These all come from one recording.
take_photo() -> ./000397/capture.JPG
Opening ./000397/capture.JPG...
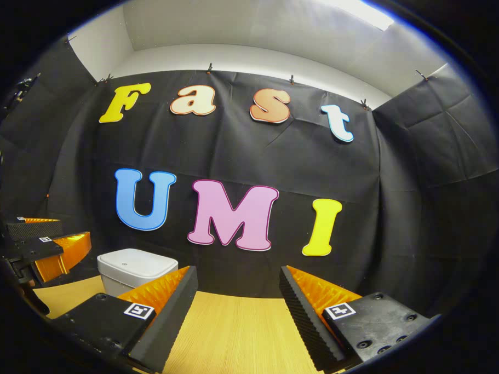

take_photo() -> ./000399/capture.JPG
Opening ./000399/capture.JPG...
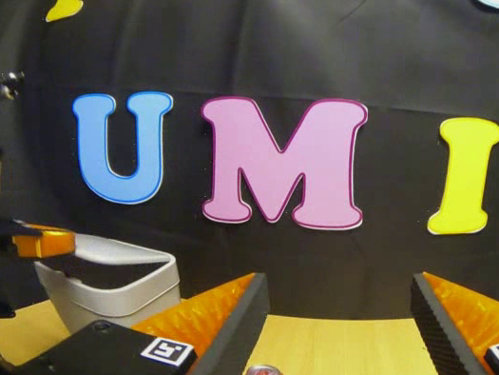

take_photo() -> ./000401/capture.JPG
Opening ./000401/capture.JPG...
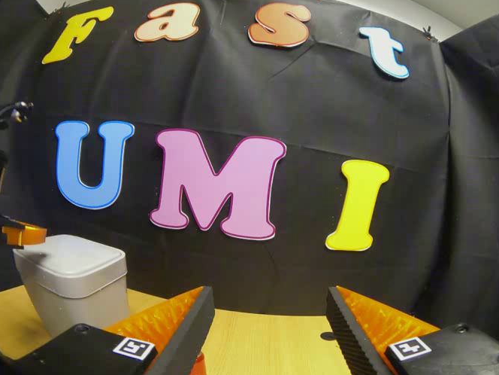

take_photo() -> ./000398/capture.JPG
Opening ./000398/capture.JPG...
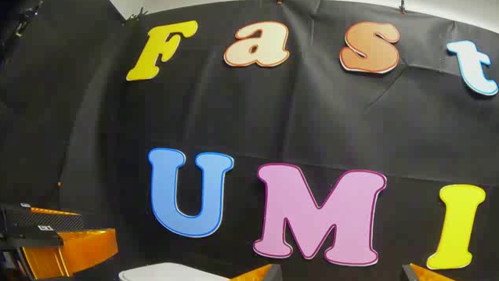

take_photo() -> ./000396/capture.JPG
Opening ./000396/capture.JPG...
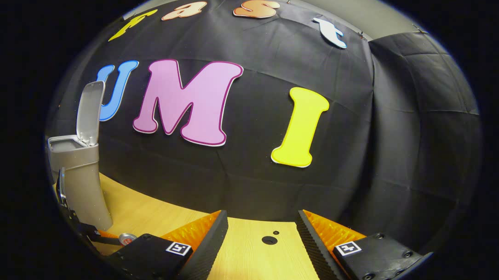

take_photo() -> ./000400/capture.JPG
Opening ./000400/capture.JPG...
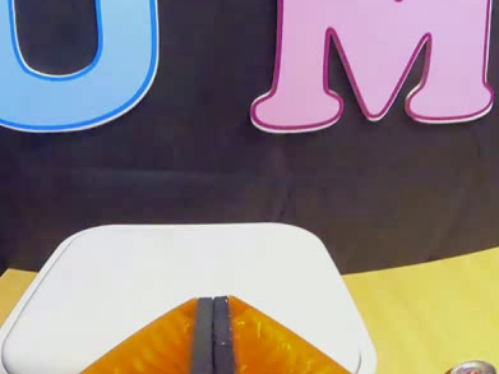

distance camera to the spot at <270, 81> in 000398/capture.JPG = 0.779 m
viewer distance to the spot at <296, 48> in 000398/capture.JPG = 0.798 m
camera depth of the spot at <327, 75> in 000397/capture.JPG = 1.124 m
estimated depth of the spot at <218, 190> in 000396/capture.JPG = 0.488 m
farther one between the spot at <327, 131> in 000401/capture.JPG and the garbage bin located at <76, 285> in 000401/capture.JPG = the spot at <327, 131> in 000401/capture.JPG
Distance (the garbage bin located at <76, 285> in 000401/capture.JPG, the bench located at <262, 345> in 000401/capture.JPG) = 0.484 m
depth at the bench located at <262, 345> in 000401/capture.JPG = 0.505 m
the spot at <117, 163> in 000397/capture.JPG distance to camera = 0.624 m
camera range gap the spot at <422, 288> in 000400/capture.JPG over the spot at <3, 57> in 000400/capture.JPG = 0.253 m
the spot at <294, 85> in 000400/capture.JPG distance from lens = 0.479 m
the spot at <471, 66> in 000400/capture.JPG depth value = 0.489 m
